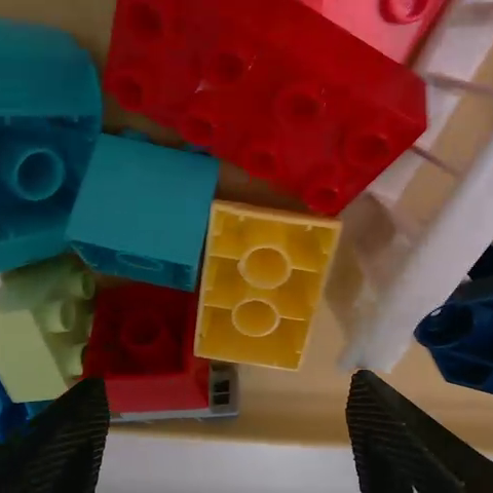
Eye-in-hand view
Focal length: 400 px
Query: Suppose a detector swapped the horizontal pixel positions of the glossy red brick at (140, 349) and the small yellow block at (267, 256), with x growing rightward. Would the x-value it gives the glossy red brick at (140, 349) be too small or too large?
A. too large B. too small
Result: A.
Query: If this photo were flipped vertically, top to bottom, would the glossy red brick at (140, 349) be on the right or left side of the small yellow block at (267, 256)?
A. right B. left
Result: B.
